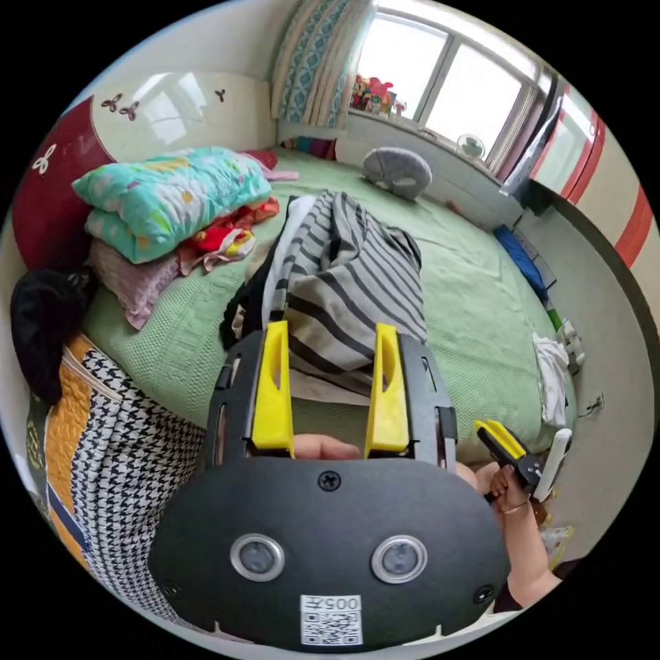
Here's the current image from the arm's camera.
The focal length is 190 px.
the spot at [314, 184] or the spot at [350, 424] nearer camera ... The spot at [350, 424]
the spot at [396, 216] or the spot at [255, 274] nearer camera ... The spot at [255, 274]
the spot at [370, 194] or the spot at [256, 303] nearer camera ... The spot at [256, 303]
sensor-to-spot at [441, 215] distance ... 1.122 m
the spot at [350, 424] to the spot at [370, 194] dist ... 1.164 m
range the spot at [314, 184] to the spot at [396, 216] ... 0.461 m
